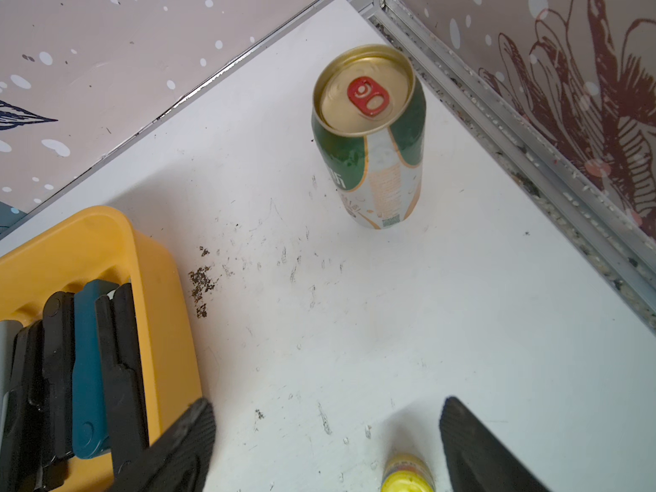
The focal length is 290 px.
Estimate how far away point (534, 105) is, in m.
0.264
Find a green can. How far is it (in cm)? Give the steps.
Location: (375, 145)
Endpoints: (313, 133), (424, 139)
Apparent size = √((424 - 313)² + (139 - 133)²) = 111 px
Actual size ≈ 6.1 cm
Distance = focal length × actual size / apparent size = 290 × 6.1 / 111 = 15.9 cm
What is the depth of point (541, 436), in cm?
18.2
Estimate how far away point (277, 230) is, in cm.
27.3
